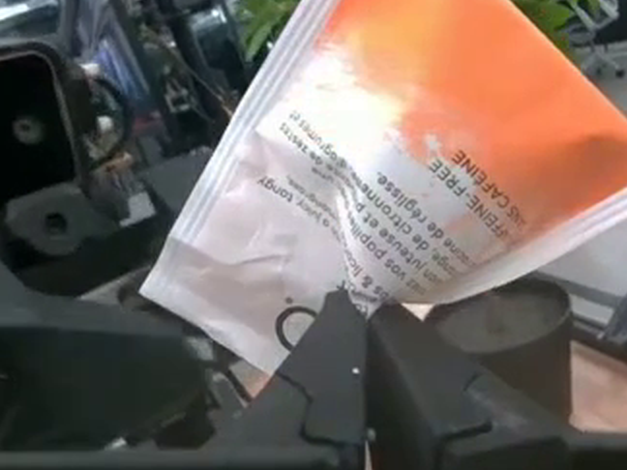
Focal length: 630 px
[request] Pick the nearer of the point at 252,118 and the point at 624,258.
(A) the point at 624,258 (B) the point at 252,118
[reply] (B)
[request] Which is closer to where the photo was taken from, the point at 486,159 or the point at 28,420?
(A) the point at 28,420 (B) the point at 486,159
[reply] (B)
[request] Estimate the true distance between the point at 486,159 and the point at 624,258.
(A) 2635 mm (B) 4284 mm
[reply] (A)
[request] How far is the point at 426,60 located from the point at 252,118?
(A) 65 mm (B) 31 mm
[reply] (B)
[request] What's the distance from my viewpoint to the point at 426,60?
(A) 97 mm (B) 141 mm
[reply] (A)
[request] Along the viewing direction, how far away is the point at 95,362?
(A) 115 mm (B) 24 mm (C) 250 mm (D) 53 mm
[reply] (A)
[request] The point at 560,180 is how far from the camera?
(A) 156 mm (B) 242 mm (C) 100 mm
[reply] (C)
